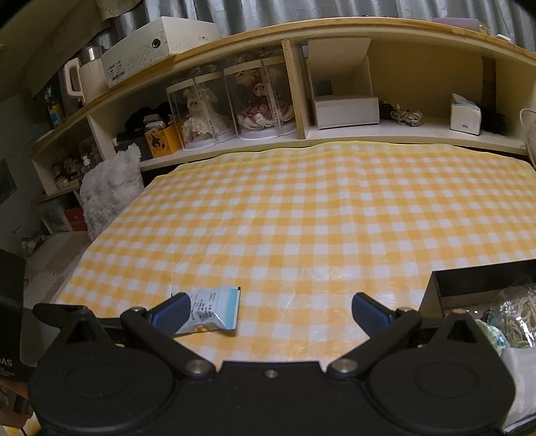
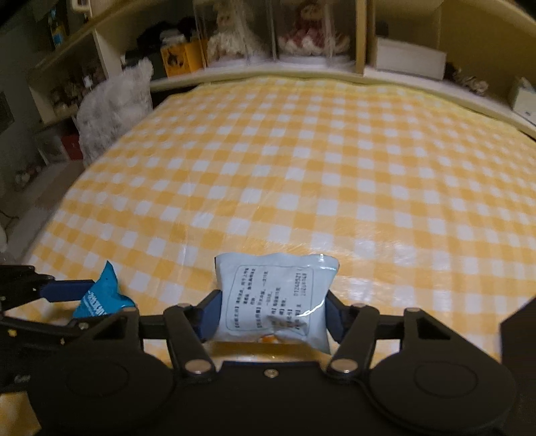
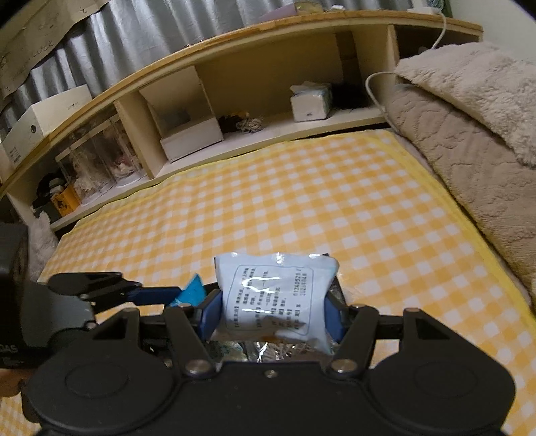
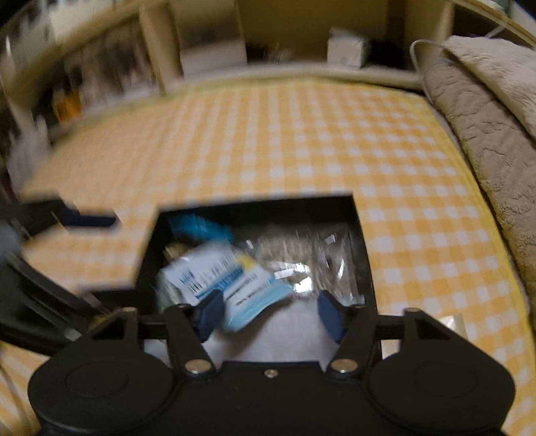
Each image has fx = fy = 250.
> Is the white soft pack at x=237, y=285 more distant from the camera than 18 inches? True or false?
false
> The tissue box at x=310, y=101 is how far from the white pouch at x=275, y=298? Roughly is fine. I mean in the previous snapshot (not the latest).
around 24 inches
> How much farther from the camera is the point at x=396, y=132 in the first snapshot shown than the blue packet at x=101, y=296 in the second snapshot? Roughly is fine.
14 inches
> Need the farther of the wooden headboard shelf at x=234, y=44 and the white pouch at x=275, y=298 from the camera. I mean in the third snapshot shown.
the wooden headboard shelf
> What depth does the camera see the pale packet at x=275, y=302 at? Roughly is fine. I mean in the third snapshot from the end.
around 5 inches
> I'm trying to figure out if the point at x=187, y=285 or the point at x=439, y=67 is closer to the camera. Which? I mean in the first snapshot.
the point at x=187, y=285
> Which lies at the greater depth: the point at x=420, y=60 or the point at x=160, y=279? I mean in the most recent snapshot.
the point at x=420, y=60
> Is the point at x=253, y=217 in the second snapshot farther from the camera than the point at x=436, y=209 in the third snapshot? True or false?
false
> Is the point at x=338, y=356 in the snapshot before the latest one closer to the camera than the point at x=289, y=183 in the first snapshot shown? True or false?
true
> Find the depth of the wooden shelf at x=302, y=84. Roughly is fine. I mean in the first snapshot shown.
around 21 inches
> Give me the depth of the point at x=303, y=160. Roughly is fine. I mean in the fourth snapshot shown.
around 13 inches
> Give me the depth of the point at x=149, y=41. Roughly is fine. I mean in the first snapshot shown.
around 17 inches
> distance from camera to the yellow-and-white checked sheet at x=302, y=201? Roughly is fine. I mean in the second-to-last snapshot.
around 17 inches
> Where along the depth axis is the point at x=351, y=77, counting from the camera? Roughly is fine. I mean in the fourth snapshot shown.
around 19 inches
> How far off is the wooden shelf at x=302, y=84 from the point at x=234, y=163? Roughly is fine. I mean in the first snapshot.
around 10 inches
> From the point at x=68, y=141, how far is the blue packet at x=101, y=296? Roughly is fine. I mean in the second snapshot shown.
around 48 inches
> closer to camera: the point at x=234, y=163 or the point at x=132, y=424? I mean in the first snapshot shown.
the point at x=132, y=424
